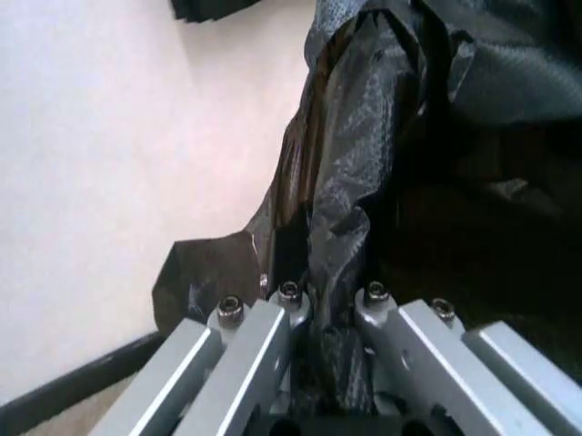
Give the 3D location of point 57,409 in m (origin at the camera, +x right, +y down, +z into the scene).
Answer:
(-0.384, 0.232, 0.483)

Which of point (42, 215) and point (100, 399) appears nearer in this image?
point (42, 215)

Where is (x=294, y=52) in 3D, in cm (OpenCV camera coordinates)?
(0.7, -17.3, 39.7)

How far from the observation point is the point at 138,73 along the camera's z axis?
1.119 ft

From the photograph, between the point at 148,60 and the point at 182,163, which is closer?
the point at 148,60

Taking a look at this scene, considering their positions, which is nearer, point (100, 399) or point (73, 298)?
point (73, 298)

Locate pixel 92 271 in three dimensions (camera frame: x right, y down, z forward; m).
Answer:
(-0.280, 0.052, 0.415)

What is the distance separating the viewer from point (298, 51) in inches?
15.72

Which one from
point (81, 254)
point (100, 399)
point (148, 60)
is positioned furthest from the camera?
point (100, 399)

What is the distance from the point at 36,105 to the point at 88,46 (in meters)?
0.076

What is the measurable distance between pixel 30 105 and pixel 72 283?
0.618 feet

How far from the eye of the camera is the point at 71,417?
0.482 m

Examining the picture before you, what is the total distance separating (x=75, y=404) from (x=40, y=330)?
0.136 metres

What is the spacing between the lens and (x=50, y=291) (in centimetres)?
40.4

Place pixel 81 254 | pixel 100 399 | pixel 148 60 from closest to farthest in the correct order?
pixel 148 60
pixel 81 254
pixel 100 399

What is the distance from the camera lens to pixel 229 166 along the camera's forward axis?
1.409ft

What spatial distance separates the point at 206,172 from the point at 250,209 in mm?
86

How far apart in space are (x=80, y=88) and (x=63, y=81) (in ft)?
0.052

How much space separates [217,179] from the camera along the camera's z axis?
0.431m

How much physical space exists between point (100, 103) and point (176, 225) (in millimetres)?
155

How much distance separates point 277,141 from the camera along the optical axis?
44.1 centimetres

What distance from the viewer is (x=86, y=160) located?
0.357 m

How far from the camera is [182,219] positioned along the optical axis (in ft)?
1.425
